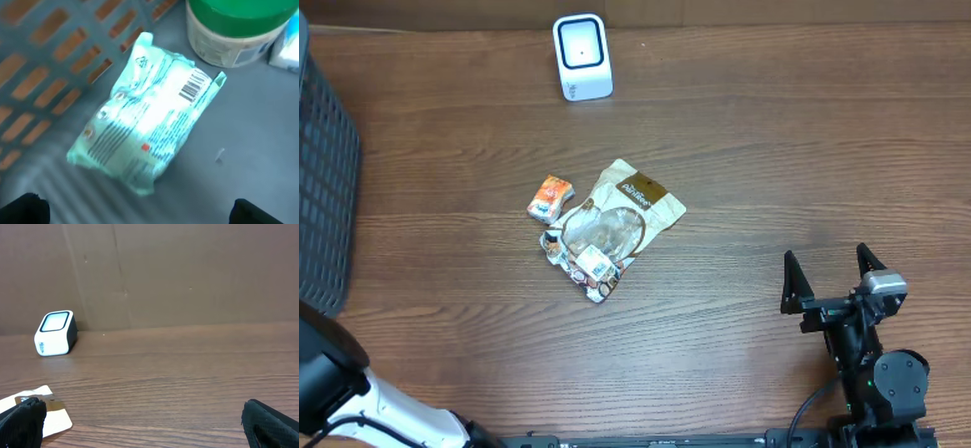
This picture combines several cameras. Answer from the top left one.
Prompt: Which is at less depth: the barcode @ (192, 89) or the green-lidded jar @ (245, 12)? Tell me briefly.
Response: It's the green-lidded jar.

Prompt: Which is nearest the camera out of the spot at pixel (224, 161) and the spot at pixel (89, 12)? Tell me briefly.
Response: Closer: the spot at pixel (89, 12)

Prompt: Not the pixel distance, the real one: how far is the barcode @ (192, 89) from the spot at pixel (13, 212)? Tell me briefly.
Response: The distance is about 6.0 inches.

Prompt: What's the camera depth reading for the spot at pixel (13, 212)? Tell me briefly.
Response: 3.0 inches.

